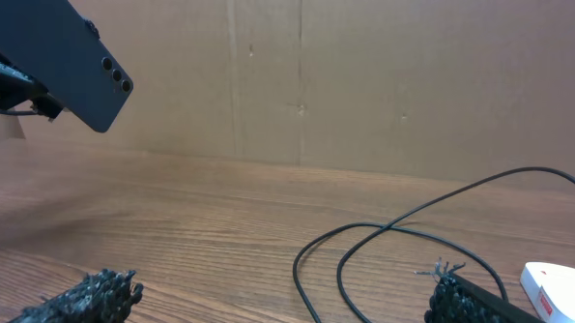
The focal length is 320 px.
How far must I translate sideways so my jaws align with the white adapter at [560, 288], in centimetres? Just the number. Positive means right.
+26.7
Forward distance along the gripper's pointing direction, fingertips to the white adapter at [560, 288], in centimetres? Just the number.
15.8
